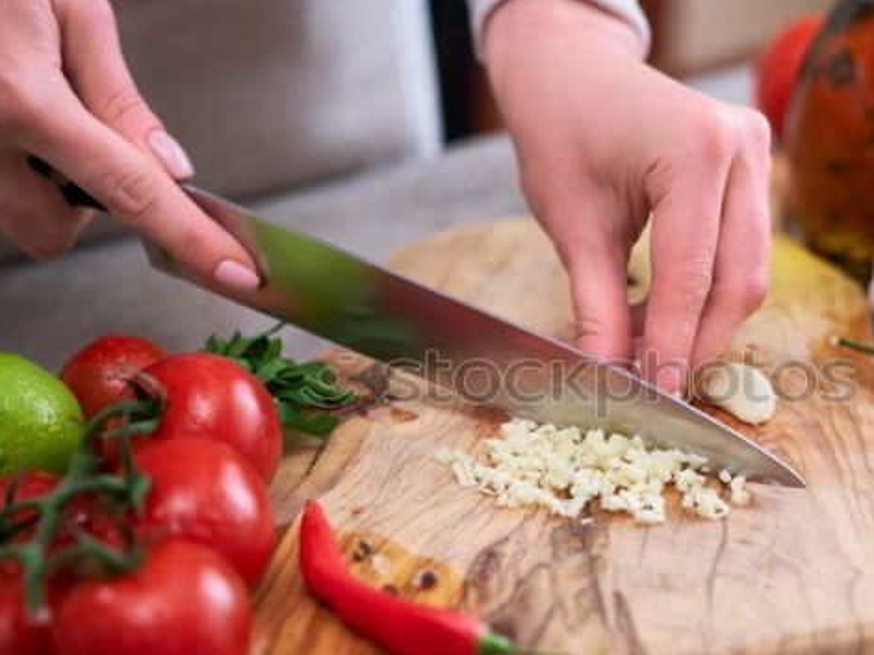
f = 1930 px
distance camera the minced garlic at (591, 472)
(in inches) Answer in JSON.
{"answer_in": 20.5}
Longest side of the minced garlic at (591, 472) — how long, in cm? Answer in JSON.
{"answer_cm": 8.5}
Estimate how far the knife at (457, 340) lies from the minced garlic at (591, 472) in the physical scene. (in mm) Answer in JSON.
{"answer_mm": 59}
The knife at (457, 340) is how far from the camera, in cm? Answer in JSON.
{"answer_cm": 54.8}
